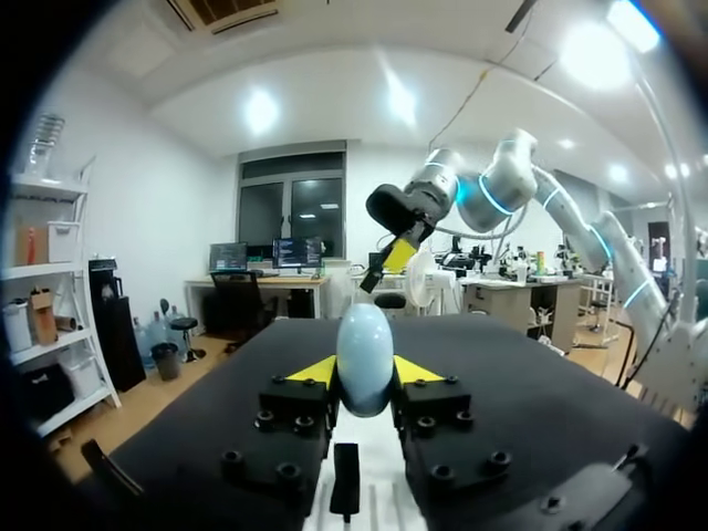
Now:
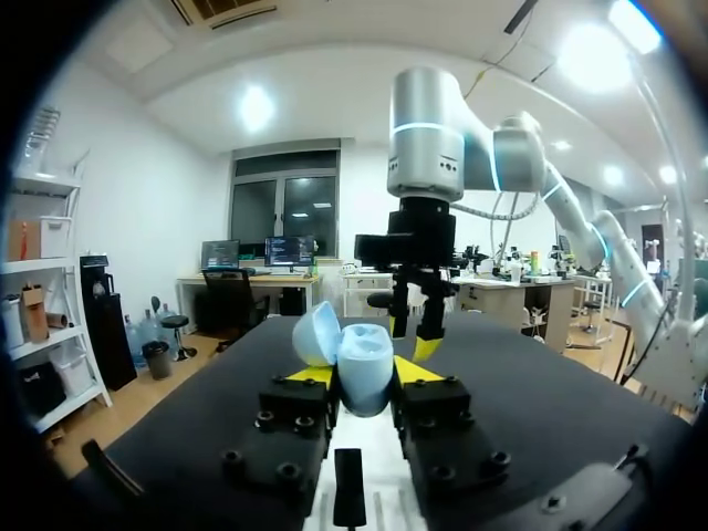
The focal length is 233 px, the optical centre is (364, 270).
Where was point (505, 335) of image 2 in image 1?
[506, 336]
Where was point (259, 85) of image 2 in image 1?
[264, 89]
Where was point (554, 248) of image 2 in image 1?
[560, 247]
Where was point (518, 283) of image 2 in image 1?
[524, 283]
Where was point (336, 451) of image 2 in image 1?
[335, 448]
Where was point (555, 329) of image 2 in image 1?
[562, 328]
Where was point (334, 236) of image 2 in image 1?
[341, 237]
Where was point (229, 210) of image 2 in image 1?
[236, 213]
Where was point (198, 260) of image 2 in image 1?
[206, 262]
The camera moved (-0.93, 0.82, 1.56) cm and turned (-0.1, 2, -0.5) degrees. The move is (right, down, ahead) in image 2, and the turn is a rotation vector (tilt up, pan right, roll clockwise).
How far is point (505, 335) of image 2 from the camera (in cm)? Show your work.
Same point in image 1: (506, 336)
Lens distortion: too large to triangulate
Estimated depth ≈ 46.0 cm
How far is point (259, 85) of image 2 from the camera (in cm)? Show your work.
Same point in image 1: (264, 89)
Lens distortion: too large to triangulate
Estimated depth ≈ 145.1 cm
